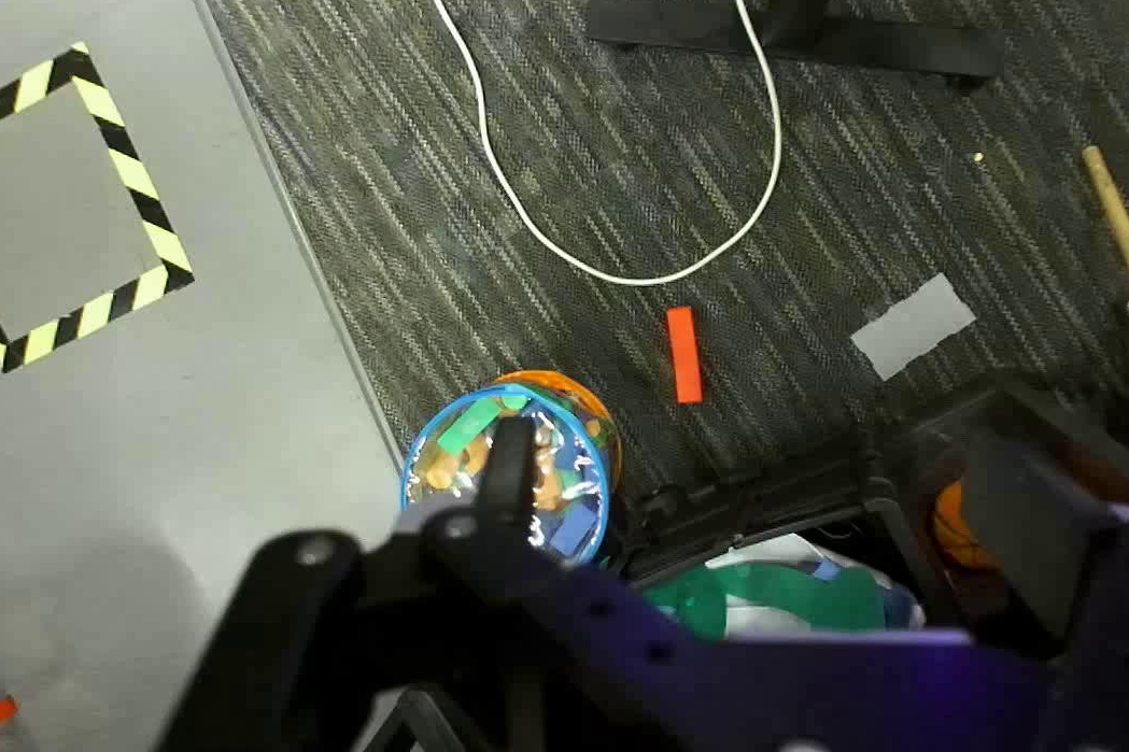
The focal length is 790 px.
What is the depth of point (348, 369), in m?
0.573
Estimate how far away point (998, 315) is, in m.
0.503
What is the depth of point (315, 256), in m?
0.562
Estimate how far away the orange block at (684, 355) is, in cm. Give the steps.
Physical size: about 6.4 cm
Opposite edges: (678, 308), (690, 402)
Size in pixels = sqrt((690 - 678)^2 + (402 - 308)^2) = 95 px
Distance = focal length * physical size / size in pixels = 790 * 6.4 / 95 = 53.2 cm
